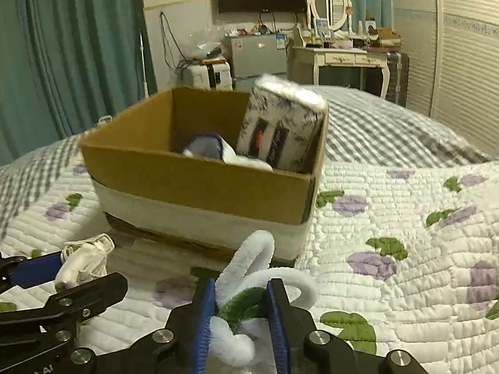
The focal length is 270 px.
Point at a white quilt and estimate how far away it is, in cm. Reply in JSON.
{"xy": [440, 271], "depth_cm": 18.9}
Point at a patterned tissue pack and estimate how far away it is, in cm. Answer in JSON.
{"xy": [281, 126], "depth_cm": 28.0}
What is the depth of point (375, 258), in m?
0.230
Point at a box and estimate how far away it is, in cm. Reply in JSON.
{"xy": [197, 183], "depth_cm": 20.0}
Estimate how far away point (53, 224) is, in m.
0.309
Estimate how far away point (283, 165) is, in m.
0.309
